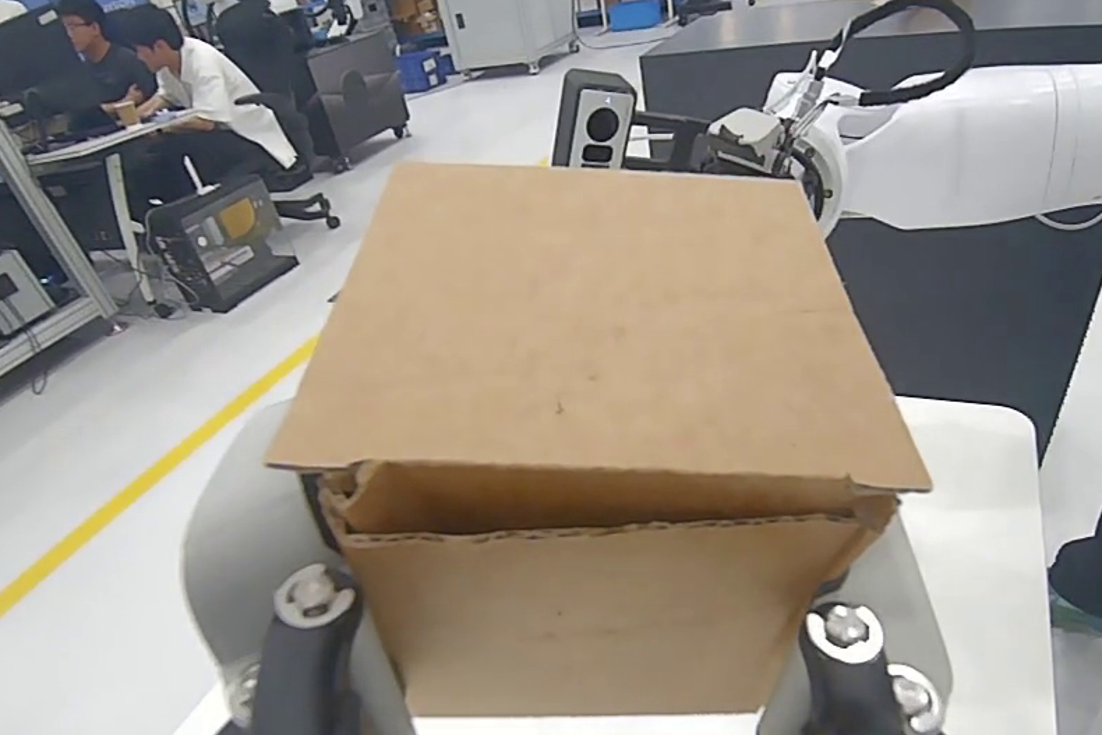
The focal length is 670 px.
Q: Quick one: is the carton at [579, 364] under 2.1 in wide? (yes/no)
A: no
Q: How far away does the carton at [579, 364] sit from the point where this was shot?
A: 3.7 in
